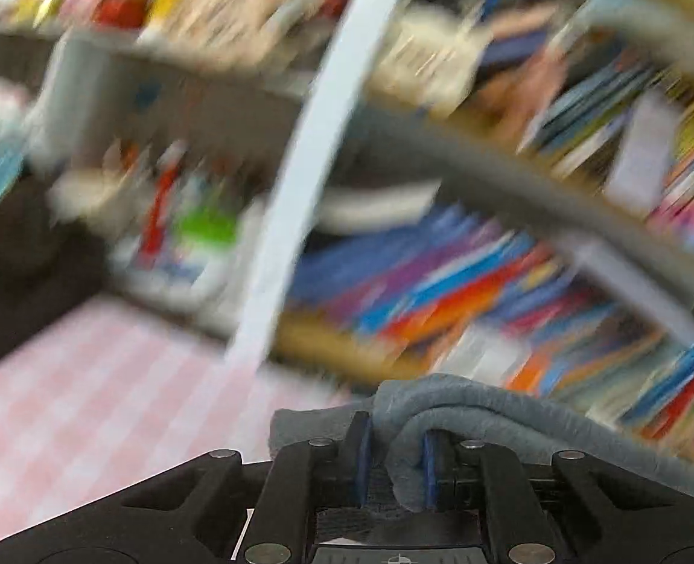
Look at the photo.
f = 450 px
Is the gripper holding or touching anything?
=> Yes, it has a piece of soft grey cloth between its fingers.
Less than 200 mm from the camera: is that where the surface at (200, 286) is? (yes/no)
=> No
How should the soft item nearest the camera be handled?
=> Pinch a fold of it gently and lift slowly so it doesn't slip or drag.
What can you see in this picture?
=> There is a grey cloth, a black gripper, a pink and white checked surface, and shelves full of colourful books and assorted items.
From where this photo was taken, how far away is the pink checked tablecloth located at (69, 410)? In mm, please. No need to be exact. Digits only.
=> 327
